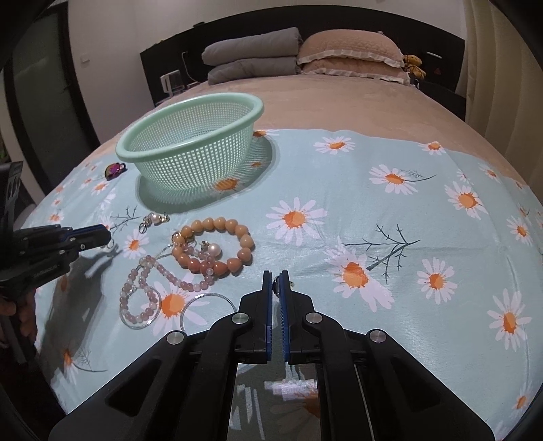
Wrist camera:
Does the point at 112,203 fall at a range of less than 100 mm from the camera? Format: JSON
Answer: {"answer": false}
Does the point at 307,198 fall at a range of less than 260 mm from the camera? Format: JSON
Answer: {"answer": true}
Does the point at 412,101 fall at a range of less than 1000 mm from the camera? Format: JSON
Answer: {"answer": true}
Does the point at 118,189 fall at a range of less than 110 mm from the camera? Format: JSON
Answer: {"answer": false}
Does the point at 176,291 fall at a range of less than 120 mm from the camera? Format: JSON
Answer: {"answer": false}
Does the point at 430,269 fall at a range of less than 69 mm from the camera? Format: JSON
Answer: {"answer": false}
